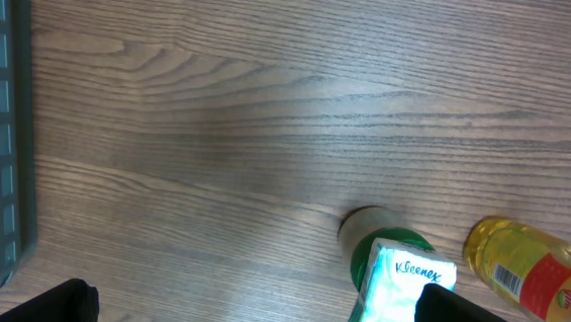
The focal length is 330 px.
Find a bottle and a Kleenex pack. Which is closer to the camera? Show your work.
Bottle: at (524, 267), depth ~ 24.8 cm
Kleenex pack: at (397, 298), depth ~ 21.7 cm
Comparison: 21.7 < 24.8
Closer: Kleenex pack
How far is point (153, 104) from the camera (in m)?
0.315
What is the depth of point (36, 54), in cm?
31.4
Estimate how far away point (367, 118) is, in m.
0.302
